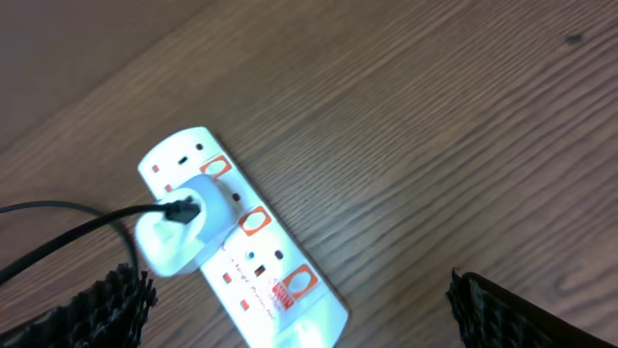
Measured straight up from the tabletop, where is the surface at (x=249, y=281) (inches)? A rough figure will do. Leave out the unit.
1

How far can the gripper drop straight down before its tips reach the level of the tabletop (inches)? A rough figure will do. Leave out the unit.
6

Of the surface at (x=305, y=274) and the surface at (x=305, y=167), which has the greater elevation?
surface at (x=305, y=274)

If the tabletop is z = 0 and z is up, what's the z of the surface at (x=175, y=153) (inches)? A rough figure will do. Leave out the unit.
1

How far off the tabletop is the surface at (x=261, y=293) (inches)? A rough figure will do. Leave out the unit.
1

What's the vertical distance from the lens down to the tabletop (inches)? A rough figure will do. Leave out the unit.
10

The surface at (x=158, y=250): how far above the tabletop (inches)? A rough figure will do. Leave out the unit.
2

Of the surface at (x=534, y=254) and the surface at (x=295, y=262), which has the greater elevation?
surface at (x=295, y=262)

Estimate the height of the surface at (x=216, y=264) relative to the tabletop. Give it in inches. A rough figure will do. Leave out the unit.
1

